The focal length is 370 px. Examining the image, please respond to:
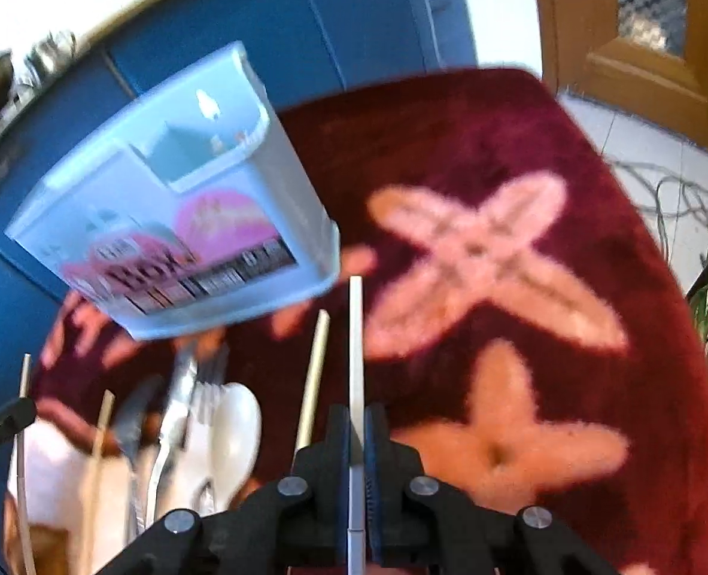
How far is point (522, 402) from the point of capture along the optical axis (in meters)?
0.141

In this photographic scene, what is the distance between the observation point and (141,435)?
193 mm

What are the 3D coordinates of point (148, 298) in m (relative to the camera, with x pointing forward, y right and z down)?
(0.214, -0.134, 0.004)

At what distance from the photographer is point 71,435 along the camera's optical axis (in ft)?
0.703

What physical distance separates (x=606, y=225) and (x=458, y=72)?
253 mm

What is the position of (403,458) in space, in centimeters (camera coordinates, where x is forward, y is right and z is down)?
(8.8, 1.3, 4.4)

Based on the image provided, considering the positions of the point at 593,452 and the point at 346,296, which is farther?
the point at 346,296

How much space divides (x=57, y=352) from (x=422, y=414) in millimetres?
372

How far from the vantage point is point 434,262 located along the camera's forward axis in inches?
8.05

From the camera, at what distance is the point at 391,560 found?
60 mm

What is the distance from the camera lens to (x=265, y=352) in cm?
20.1

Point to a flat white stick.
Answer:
(355, 338)

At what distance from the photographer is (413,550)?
0.060m

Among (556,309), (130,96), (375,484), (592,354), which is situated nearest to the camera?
(375,484)

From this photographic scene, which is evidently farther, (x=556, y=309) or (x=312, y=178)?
(x=312, y=178)

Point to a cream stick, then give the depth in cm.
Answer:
(313,386), 17.8 cm

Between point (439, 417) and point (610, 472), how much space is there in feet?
0.267

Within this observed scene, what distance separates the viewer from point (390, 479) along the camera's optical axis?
79 mm

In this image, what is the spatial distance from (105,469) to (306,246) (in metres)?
0.206
